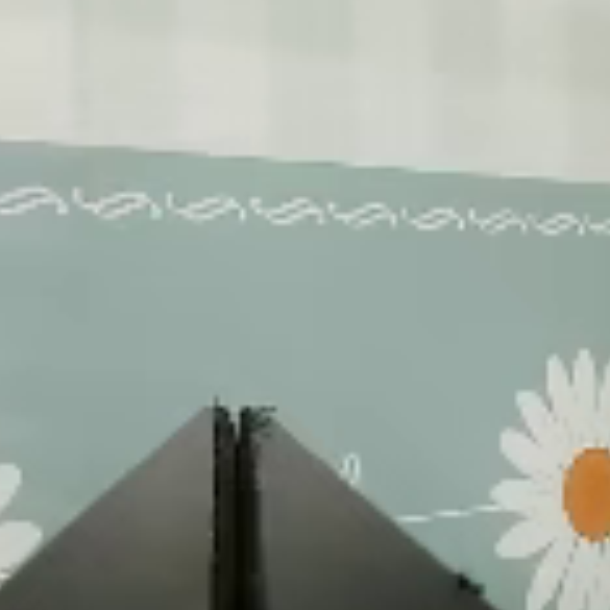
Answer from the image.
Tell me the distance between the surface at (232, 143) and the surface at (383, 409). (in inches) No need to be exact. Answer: 4
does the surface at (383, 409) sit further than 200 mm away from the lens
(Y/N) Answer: Y
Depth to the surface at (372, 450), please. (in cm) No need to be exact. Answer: 46
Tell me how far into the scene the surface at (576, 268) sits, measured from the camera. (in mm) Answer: 532
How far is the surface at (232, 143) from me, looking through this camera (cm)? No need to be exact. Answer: 43
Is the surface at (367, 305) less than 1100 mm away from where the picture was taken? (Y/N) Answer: Y
